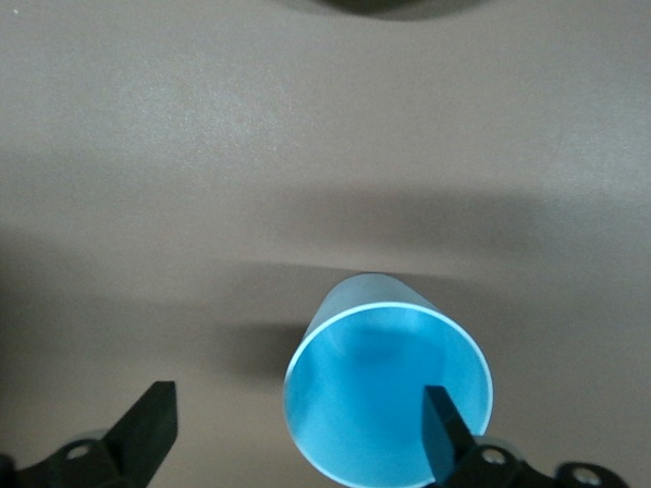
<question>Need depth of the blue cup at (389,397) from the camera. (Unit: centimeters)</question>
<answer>From where the picture was taken, the blue cup at (389,397) is about 21.2 cm away.</answer>
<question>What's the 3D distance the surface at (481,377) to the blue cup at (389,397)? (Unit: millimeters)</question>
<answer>From the surface at (481,377) to the blue cup at (389,397) it is 66 mm.</answer>
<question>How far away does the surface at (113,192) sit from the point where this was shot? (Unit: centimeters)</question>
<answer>Measured from the camera, the surface at (113,192) is 22.5 cm away.</answer>
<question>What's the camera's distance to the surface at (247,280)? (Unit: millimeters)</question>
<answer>The surface at (247,280) has a depth from the camera of 233 mm.</answer>
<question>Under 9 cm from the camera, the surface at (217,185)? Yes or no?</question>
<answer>No</answer>
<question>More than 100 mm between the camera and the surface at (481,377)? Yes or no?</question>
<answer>Yes</answer>
